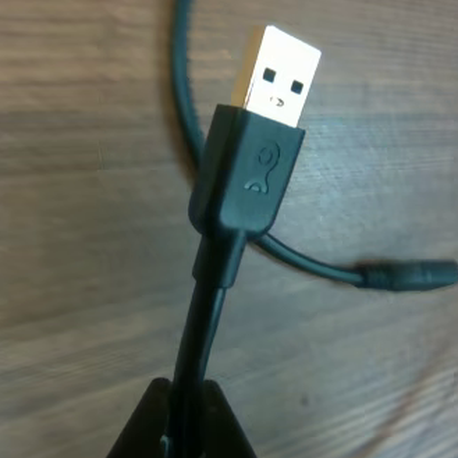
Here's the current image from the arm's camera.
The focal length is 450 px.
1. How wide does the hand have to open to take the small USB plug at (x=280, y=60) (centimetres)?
1.2 cm
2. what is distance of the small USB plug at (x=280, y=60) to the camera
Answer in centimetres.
7.4 cm
